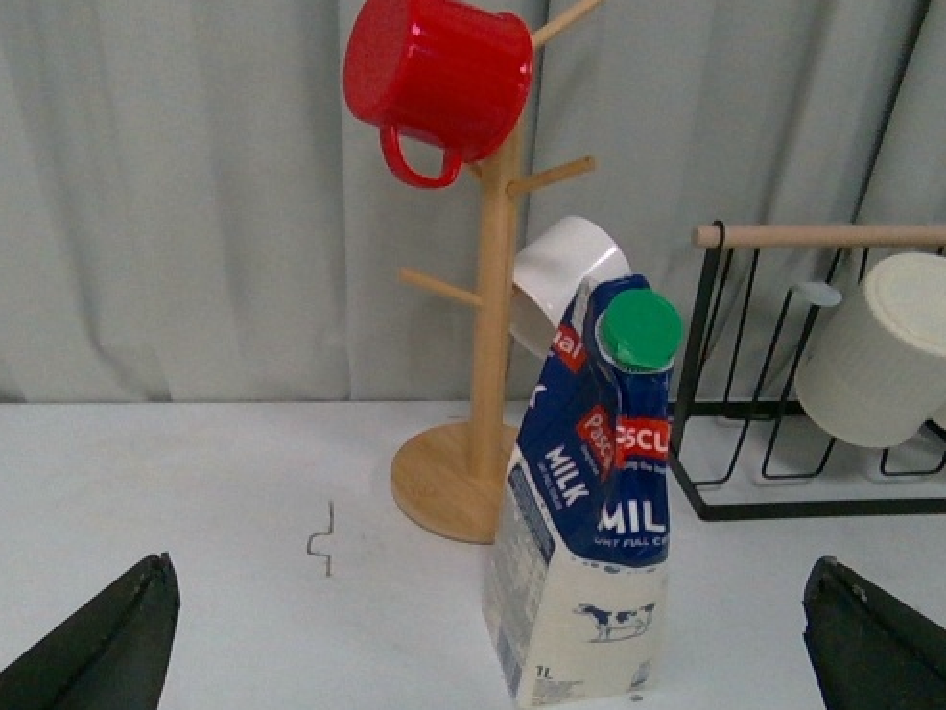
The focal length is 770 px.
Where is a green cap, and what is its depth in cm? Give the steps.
Pixel: (639, 323)
Opposite edges: (605, 312), (677, 348)
Size in pixels = √((677 − 605)² + (348 − 312)²) = 80 px
Physical size ≈ 2.9 cm
Distance = focal length × physical size ÷ size in pixels = 770 × 2.9 ÷ 80 = 27.9 cm
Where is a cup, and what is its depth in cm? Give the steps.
Pixel: (438, 68)
Opposite edges: (401, 179), (460, 2)
Size in pixels = √((460 − 401)² + (179 − 2)²) = 187 px
Physical size ≈ 8.2 cm
Distance = focal length × physical size ÷ size in pixels = 770 × 8.2 ÷ 187 = 33.8 cm
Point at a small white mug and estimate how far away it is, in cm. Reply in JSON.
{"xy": [925, 321], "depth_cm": 40.1}
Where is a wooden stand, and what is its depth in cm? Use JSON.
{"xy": [448, 474], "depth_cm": 51.3}
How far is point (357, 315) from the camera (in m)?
0.552
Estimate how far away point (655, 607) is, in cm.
32.4
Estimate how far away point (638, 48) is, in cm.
46.0
